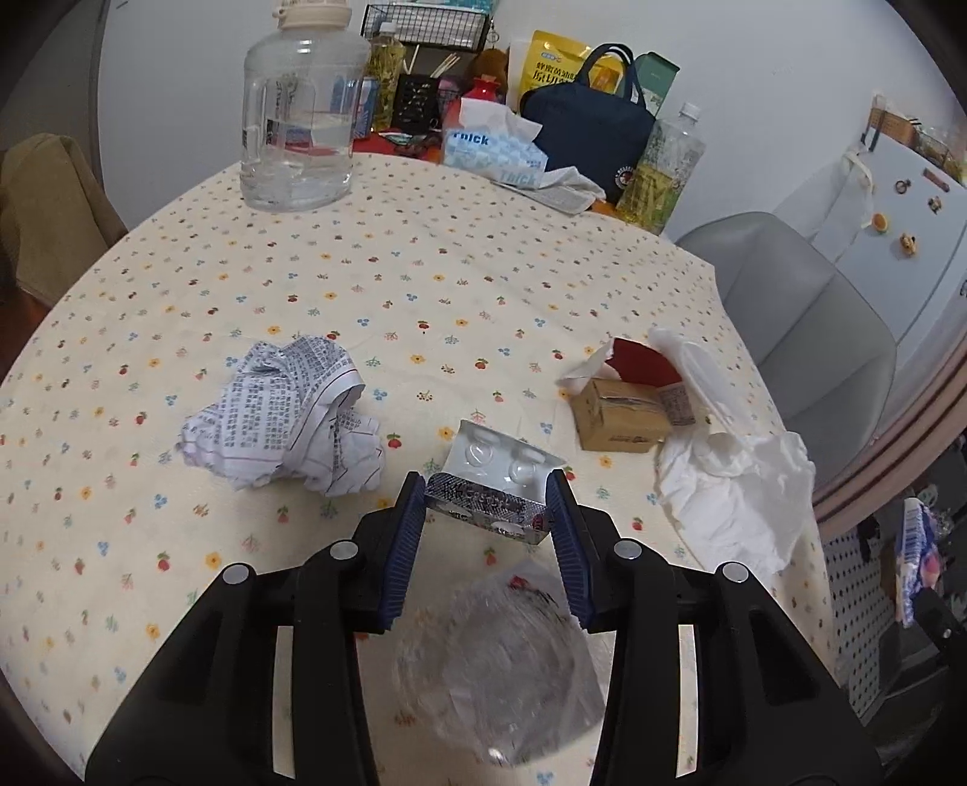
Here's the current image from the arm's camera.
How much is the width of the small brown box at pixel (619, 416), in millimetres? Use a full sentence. The small brown box at pixel (619, 416) has a width of 38 mm.
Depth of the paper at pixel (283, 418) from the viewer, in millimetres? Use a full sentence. The paper at pixel (283, 418) appears at a camera distance of 120 mm.
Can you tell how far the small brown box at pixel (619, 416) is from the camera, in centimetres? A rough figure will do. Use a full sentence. In this image, the depth of the small brown box at pixel (619, 416) is roughly 18 cm.
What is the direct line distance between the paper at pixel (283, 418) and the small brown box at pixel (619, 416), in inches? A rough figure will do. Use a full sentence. The distance from the paper at pixel (283, 418) to the small brown box at pixel (619, 416) is 6 in.
